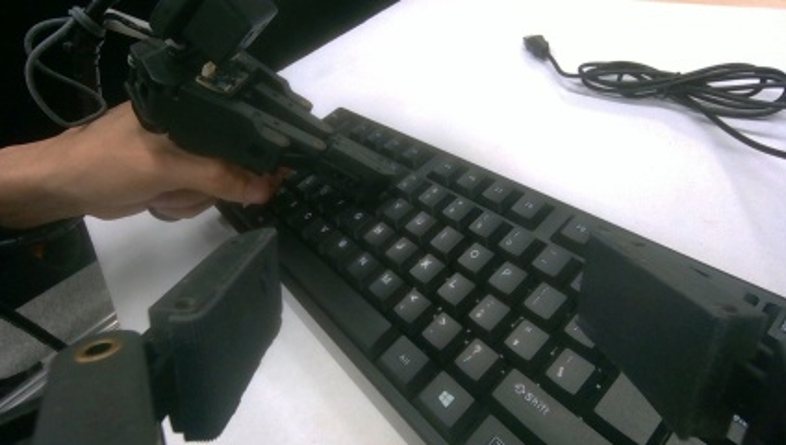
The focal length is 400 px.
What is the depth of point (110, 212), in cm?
24.5
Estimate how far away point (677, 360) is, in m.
0.07
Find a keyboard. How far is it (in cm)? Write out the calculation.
Pixel: (432, 273)
Opposite edges: (381, 394), (585, 213)
Apparent span = sqrt((585 - 381)^2 + (394 - 213)^2) = 273 px
Physical span ≈ 12.6 cm
Distance from the camera = focal length * physical span / apparent span = 400 * 12.6 / 273 = 18.5 cm
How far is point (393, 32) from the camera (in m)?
0.47
